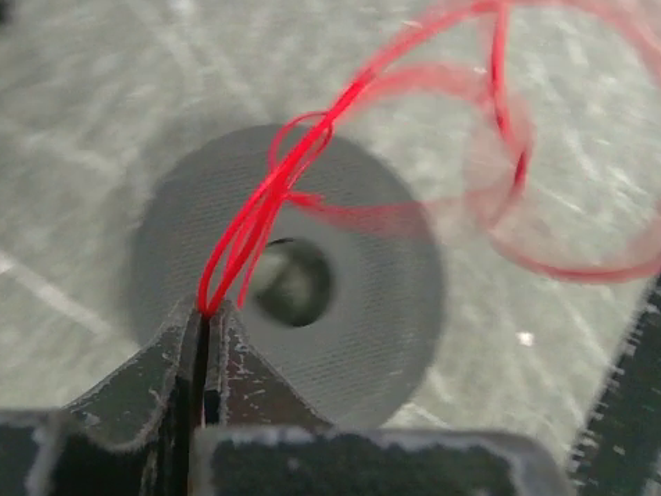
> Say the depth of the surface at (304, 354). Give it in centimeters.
35.9
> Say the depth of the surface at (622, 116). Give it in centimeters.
55.3
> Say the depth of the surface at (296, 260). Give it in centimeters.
37.9
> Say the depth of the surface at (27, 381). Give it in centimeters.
36.5
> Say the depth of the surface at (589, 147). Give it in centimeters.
53.6
